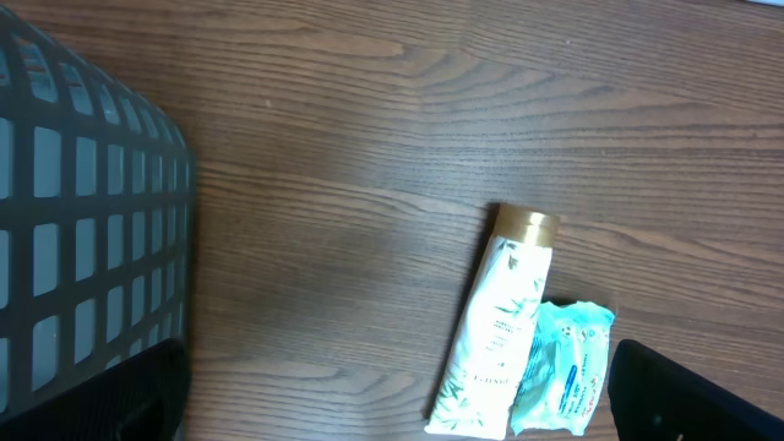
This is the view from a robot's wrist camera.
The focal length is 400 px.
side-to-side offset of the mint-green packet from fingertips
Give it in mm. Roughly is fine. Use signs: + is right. 138
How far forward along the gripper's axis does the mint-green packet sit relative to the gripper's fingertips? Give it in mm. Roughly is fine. 163
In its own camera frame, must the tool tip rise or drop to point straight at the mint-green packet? down
